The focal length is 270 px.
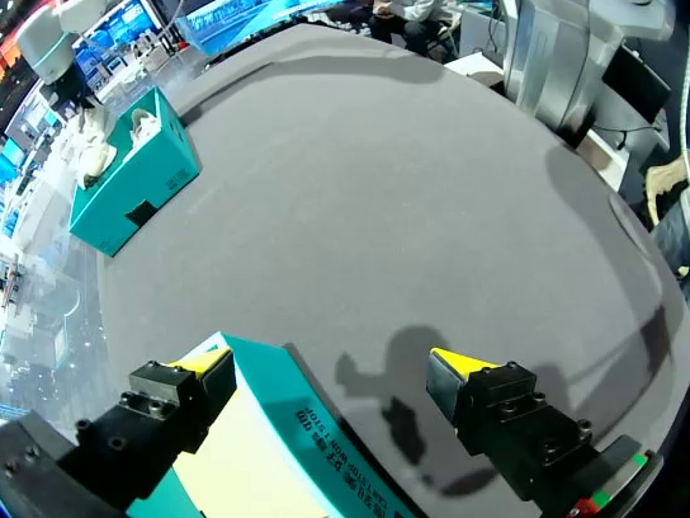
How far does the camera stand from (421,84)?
18.55 inches

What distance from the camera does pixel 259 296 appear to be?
0.349 metres

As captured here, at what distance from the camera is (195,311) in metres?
0.357

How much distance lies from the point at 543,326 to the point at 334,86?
598 mm

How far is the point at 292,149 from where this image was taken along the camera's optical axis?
0.448 metres

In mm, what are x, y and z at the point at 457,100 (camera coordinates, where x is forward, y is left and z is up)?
(436, -225, 315)

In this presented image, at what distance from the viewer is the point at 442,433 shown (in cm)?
24.5

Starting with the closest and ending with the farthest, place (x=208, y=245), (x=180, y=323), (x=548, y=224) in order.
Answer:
(x=548, y=224), (x=180, y=323), (x=208, y=245)

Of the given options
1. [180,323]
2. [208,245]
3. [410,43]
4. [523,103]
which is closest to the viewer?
[180,323]

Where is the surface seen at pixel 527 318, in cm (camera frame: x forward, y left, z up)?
(27.5, -22.8, -7.4)

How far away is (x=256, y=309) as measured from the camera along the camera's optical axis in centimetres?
34.3

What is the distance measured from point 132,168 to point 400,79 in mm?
576

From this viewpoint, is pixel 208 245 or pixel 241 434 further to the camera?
pixel 208 245

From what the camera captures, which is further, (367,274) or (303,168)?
(303,168)

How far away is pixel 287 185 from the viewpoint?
0.414 m

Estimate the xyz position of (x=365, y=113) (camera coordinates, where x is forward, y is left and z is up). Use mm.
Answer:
(454, -40, 274)

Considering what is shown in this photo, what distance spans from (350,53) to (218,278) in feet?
2.146

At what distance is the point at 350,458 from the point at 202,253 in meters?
0.365

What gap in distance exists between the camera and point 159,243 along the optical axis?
0.426 meters

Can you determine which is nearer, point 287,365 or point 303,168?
point 287,365

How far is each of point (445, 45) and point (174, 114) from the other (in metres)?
1.823

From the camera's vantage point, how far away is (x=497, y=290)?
0.974ft

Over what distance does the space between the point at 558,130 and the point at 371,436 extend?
984 millimetres
